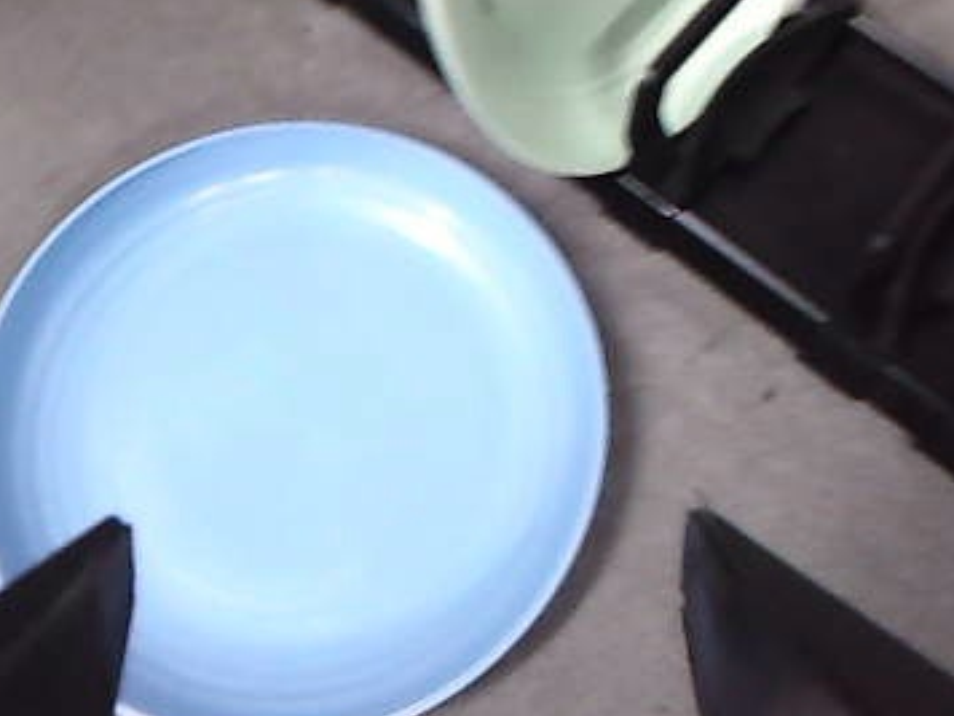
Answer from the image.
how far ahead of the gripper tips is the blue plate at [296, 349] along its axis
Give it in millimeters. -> 263 mm
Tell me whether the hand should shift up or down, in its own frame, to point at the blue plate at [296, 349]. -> down
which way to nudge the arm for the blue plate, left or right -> left
